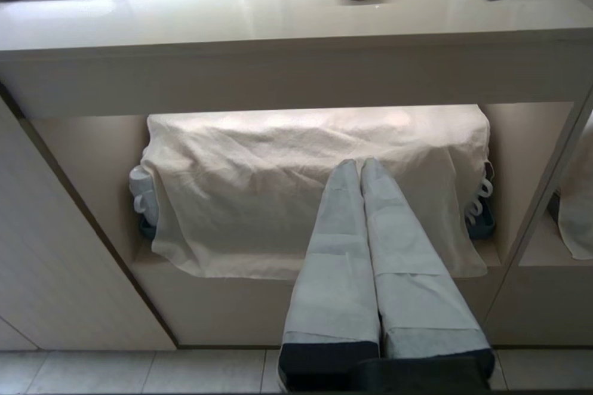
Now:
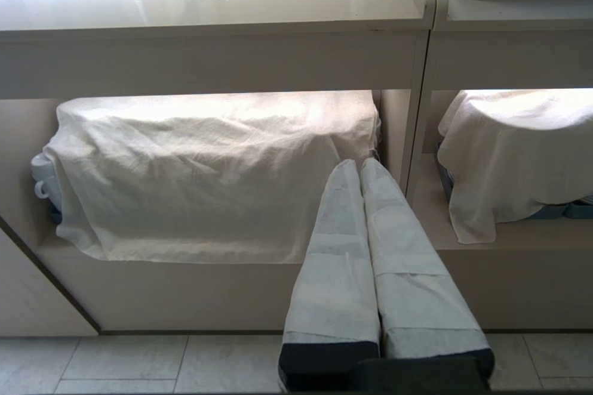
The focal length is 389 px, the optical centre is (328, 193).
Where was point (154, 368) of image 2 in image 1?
[235, 384]
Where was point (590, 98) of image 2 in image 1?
out of view
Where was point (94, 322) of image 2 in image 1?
[173, 337]
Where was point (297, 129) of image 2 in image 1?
[408, 140]
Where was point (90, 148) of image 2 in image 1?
[188, 160]
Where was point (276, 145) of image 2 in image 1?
[388, 158]
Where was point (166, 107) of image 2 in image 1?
[262, 117]
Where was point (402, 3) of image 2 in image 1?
[575, 9]
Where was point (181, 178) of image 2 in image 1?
[285, 191]
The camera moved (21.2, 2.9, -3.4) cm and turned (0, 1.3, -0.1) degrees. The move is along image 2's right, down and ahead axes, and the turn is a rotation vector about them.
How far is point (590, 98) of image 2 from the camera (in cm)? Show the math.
In image 1: out of view, so can't triangulate
Estimated depth ≈ 79.5 cm
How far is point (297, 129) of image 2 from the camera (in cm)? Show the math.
In image 1: (408, 140)
Lens distortion: small
Corrected for the turn = (408, 140) rotated by (0, -1.3, 0.1) degrees = (399, 140)
Shift in x = 399 − 297 = 102 px
Pixels from centre = 399 − 328 = 71 px
Depth = (focal length × move right − pixels from centre × move ahead) ÷ shift = (389 × 21.2 − 71 × (-3.4)) ÷ 102 = (8246.8 − (-241.4)) ÷ 102 = 8488.2 ÷ 102 = 83.2 cm
